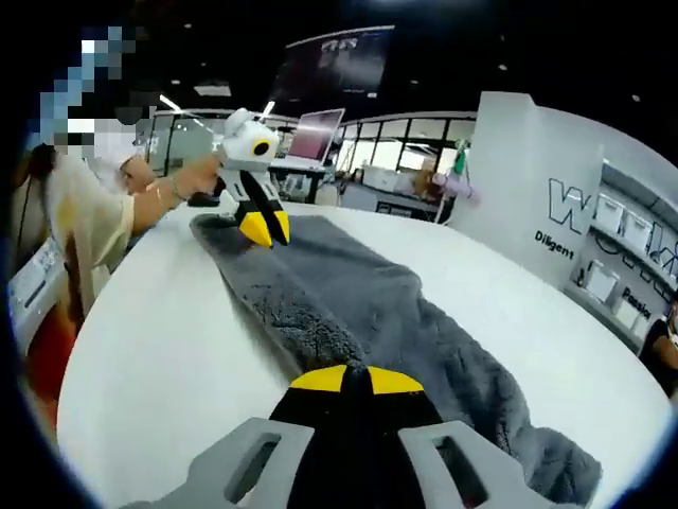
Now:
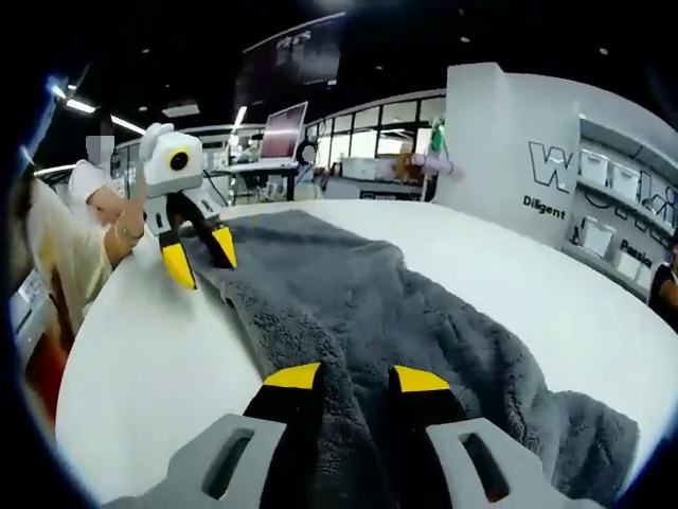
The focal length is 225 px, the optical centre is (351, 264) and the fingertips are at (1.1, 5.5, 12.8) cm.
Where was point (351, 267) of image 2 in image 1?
[374, 288]
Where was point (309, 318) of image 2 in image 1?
[339, 329]
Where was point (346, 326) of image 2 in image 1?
[370, 347]
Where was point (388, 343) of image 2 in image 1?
[404, 366]
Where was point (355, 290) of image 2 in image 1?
[379, 313]
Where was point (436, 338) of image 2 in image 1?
[445, 368]
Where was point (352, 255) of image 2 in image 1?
[375, 275]
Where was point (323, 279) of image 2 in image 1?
[348, 295]
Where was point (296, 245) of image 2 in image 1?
[321, 256]
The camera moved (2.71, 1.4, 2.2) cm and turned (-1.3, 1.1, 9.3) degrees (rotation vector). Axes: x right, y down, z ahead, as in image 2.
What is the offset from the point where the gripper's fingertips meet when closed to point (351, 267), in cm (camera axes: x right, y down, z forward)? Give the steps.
In image 1: (374, 288)
Lens distortion: small
With the camera's turn undone = (374, 288) rotated by (1.3, -1.1, -9.3) degrees = (373, 279)
Parallax in x = 373 - 351 = 22 px
Pixels from centre = 373 - 351 = 22 px
Depth = (focal length · move right - pixels from centre · move ahead) / parallax = (225 · 2.71 - 22 · 2.2) / 22 = (609.75 - 48.4) / 22 = 561.35 / 22 = 25.5 cm
Right of the camera = (x - centre x) · depth / focal length = (351 - 351) · 25.5 / 225 = 0.0 cm
Down from the camera = (y - centre y) · depth / focal length = (267 - 264) · 25.5 / 225 = 0.3 cm
From the fingertips = (right, down, depth) - fingertips = (0.0, 0.3, 25.5) - (1.1, 5.5, 12.8) = (-1.1, -5.2, 12.7) cm
Would the fingertips close on that exact spot? no
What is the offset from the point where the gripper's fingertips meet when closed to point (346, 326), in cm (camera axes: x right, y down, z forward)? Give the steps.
In image 1: (370, 347)
Lens distortion: small
With the camera's turn undone = (370, 347) rotated by (1.3, -1.1, -9.3) degrees = (378, 337)
Parallax in x = 378 - 346 = 32 px
Pixels from centre = 378 - 351 = 27 px
Depth = (focal length · move right - pixels from centre · move ahead) / parallax = (225 · 2.71 - 27 · 2.2) / 32 = (609.75 - 59.4) / 32 = 550.35 / 32 = 17.2 cm
Right of the camera ≈ -0.3 cm
Down from the camera ≈ 4.9 cm
From the fingertips = (right, down, depth) - fingertips = (-0.3, 4.9, 17.2) - (1.1, 5.5, 12.8) = (-1.4, -0.6, 4.4) cm
Would the fingertips close on that exact spot? no
